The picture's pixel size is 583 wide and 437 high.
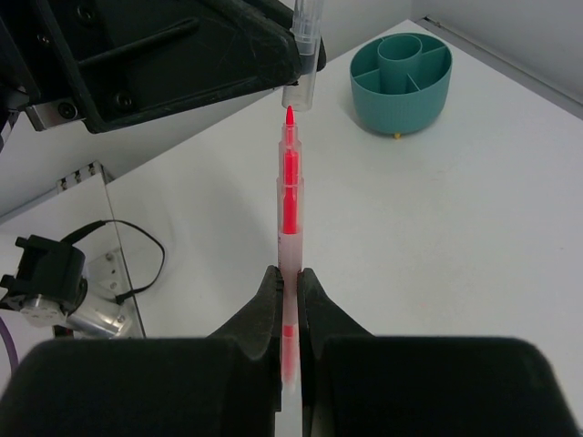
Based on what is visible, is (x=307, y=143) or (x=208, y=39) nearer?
(x=208, y=39)

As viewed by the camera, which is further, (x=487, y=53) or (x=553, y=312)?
(x=487, y=53)

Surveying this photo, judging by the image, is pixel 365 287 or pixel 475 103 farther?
pixel 475 103

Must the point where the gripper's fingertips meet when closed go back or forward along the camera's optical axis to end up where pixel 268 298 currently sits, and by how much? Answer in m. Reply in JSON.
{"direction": "back", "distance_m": 0.041}

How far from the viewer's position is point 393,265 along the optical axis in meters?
0.46

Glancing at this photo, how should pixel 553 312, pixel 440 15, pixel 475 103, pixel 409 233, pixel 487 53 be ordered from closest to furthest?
1. pixel 553 312
2. pixel 409 233
3. pixel 475 103
4. pixel 487 53
5. pixel 440 15

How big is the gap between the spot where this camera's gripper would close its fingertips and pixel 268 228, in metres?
0.39

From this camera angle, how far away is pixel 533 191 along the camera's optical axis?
0.47 metres

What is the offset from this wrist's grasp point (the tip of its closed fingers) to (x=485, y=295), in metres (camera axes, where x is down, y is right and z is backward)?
(0.064, 0.225, -0.269)

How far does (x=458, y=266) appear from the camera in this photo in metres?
0.44

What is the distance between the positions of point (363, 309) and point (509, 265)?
0.18 metres

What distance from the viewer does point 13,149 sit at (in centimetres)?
63.7

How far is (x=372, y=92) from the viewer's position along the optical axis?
50.9cm

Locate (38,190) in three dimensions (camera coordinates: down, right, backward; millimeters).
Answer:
(-60, -514, -708)

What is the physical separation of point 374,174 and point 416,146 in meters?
0.08

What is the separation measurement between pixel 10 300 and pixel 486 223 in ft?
1.82

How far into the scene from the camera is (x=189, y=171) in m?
0.64

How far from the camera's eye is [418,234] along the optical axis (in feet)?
1.57

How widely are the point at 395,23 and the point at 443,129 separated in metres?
0.42

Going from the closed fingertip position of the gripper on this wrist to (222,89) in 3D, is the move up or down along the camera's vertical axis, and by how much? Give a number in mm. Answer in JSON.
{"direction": "up", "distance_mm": 66}

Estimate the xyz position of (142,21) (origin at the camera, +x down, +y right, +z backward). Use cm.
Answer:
(-6.6, -5.1, -11.8)

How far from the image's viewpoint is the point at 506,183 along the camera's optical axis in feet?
1.60

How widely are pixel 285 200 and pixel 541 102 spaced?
0.60 metres

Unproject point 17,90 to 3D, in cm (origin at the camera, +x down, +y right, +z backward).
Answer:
(-4.8, -10.2, -13.0)

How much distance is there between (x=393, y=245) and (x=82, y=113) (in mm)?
410

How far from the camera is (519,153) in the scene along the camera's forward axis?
1.672 feet

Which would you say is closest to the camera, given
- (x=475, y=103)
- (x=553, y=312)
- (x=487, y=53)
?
(x=553, y=312)
